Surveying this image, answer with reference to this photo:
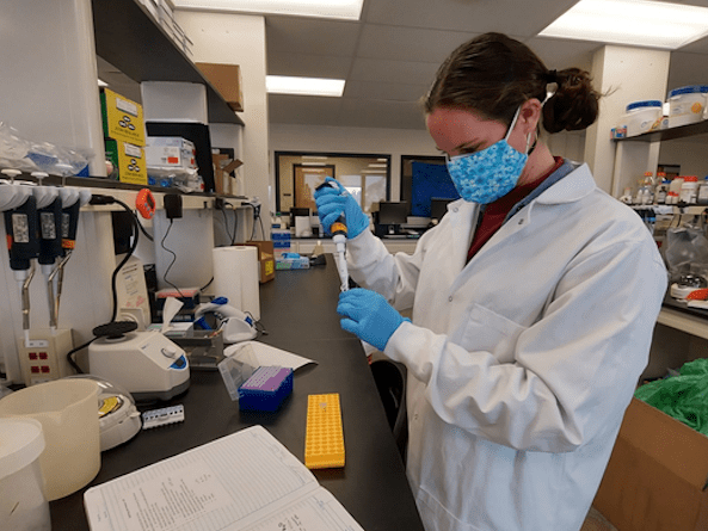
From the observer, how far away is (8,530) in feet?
1.57

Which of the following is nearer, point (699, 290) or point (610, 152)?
point (699, 290)

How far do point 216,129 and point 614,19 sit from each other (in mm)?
2859

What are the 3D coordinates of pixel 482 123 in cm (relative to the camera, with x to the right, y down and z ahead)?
(27, -30, 79)

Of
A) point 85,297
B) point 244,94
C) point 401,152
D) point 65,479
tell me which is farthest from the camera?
point 401,152

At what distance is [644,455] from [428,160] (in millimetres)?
5140

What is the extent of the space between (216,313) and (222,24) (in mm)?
2275

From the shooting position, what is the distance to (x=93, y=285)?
98cm

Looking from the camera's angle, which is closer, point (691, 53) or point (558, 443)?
point (558, 443)

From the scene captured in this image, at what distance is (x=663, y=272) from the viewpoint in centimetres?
68

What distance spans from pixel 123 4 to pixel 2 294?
80cm

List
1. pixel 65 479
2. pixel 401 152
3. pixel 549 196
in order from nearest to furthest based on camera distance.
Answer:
pixel 65 479 < pixel 549 196 < pixel 401 152

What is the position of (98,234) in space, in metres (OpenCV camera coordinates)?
(-0.62, -0.08, 0.97)

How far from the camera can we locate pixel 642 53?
2.89 metres

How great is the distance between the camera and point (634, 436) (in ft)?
4.84

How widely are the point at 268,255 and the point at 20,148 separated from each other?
1.54 m

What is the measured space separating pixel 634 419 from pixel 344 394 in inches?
51.7

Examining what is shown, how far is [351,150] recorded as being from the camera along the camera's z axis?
19.1 ft

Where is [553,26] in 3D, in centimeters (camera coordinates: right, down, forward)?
(143, -170, 266)

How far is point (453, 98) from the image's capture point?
78 centimetres

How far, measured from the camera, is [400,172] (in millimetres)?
5971

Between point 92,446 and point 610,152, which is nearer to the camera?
point 92,446

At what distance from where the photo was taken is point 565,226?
74 centimetres
